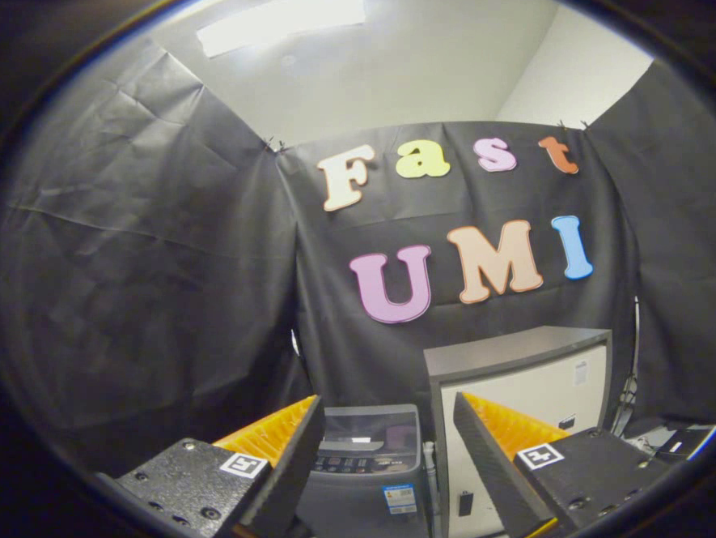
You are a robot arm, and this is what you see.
If you measured straight from the surface at 180,357 to the surface at 557,189 with a ruler, what would you get in cm? Reply in plain English.
138.8 cm

If you measured straight from the surface at 422,327 to the surface at 364,339 with a ruler, what would you get in cm? Reply in plain English.
22.1 cm

If you measured straight from the surface at 555,314 to the surface at 462,257 with a ruler, what would you get in cm? Reply in plain English.
43.5 cm

Compute the depth of the surface at 364,339 in camera coordinates. Answer in cm. Reply in plain English.
Somewhere near 94.5 cm.

What's the distance to the surface at 462,257 from the camera position in cm? Reply in plain English.
It's about 85.6 cm away.

Is it the case that the surface at 557,189 lies farther from the camera than the surface at 180,357? (Y/N)
Y

what depth is the surface at 422,327 at
Answer in cm. Reply in plain English.
Roughly 89.9 cm.

Which of the surface at 555,314 and the surface at 358,173 is at the front, depth-wise? Reply in plain English.
The nearer one is the surface at 555,314.

